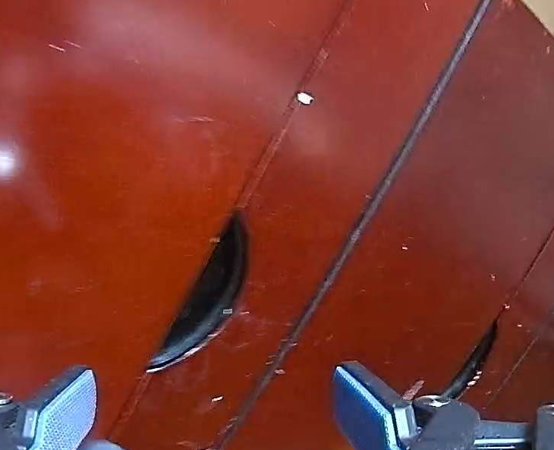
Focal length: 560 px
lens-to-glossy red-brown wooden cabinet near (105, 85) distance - 6.2 inches
